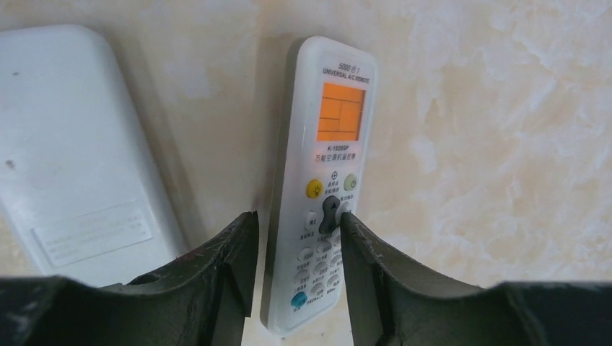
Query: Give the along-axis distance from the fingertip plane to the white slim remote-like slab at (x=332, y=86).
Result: 2.6 cm
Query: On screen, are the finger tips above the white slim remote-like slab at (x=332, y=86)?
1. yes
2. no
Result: 2
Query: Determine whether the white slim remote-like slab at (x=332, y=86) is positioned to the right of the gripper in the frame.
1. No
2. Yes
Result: 2
